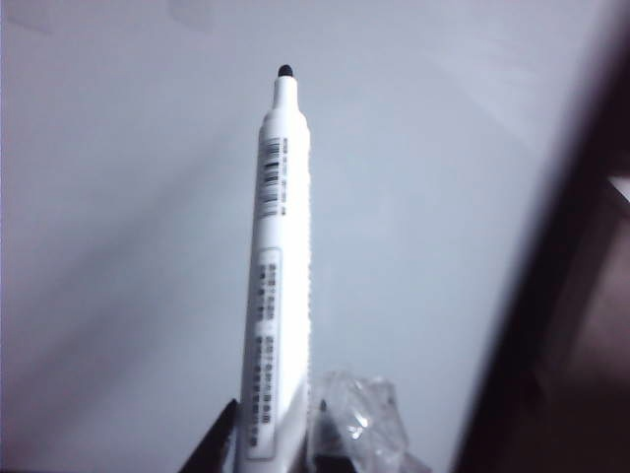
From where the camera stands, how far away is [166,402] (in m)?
0.434

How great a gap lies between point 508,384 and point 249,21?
14.61 inches

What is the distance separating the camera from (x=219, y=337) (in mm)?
390

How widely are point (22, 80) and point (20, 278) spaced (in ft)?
0.525

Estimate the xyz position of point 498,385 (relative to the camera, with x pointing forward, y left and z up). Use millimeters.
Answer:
(408, -161, -137)

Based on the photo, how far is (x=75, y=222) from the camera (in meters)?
0.355

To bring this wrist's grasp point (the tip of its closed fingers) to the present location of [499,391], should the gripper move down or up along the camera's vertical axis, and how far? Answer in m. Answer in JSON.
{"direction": "down", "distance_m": 0.106}

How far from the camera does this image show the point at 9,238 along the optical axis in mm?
363

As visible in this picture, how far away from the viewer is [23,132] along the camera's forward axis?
13.08 inches

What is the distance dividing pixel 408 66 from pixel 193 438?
403mm

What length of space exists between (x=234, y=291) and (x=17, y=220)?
0.180 metres

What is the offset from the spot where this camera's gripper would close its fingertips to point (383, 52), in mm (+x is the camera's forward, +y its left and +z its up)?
(221, -53, 166)

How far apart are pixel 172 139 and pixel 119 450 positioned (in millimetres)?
347

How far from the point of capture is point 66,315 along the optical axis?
0.387 metres

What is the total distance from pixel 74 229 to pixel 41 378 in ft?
0.568

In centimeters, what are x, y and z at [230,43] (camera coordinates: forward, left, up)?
(31.4, 6.3, 13.4)

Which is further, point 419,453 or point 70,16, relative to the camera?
point 419,453

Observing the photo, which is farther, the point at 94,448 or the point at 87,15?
the point at 94,448

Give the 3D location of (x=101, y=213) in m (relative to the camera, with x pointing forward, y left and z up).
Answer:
(0.352, 0.171, 0.017)

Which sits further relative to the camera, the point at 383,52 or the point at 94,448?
the point at 94,448

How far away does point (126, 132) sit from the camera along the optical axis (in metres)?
0.332

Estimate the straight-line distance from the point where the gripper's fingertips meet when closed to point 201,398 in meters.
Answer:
0.368

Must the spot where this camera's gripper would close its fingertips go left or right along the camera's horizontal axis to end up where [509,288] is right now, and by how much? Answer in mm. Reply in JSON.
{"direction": "right", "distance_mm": 165}

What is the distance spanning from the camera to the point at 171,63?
1.042ft

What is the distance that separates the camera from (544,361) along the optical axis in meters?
0.395
